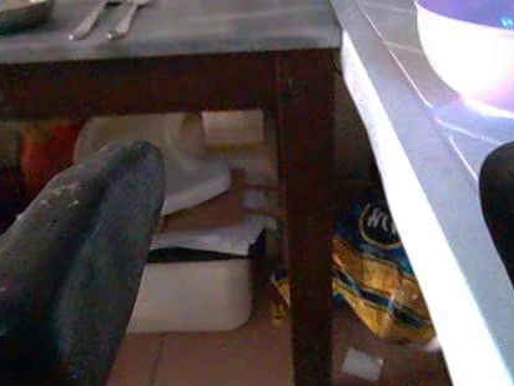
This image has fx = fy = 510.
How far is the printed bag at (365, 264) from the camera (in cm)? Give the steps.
Actual span ≈ 23.8 cm
Edge pixels: (347, 216), (396, 340)
Span in pixels = √((396 - 347)² + (340 - 216)²) = 133 px
Depth = focal length · actual span / span in pixels = 510 · 23.8 / 133 = 91.3 cm
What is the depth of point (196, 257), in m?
0.936
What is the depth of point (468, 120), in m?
0.302
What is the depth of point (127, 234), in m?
0.081
